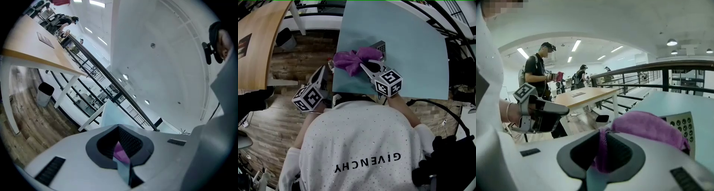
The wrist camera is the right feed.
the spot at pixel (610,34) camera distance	1.73 m.
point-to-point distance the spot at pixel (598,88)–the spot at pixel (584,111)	1.28 m.
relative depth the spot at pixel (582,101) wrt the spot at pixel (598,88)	-0.49 m.
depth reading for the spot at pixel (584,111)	2.23 m.
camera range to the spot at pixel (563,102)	0.80 m.
